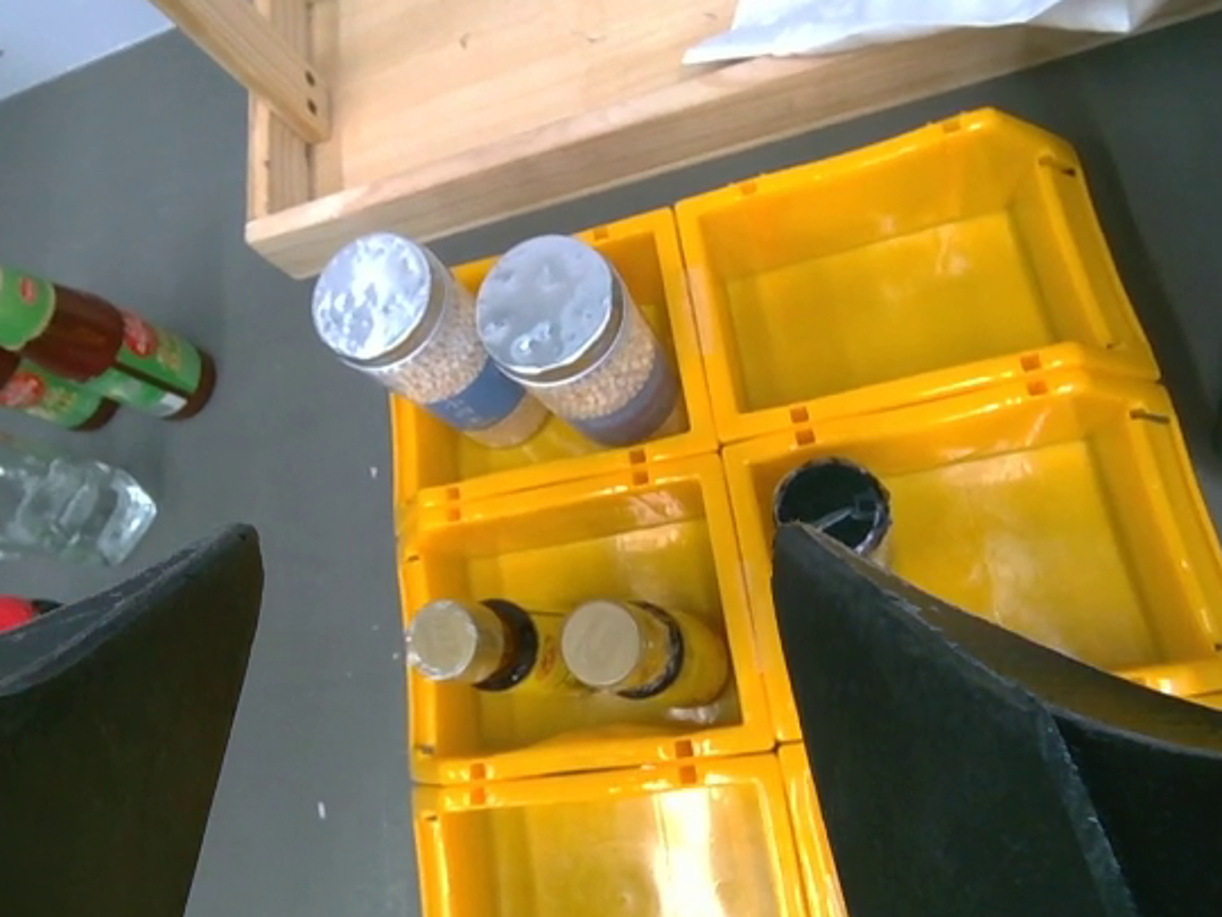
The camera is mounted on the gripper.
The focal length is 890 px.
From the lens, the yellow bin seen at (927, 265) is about 438 mm away.
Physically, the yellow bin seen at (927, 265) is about 179 mm in length.
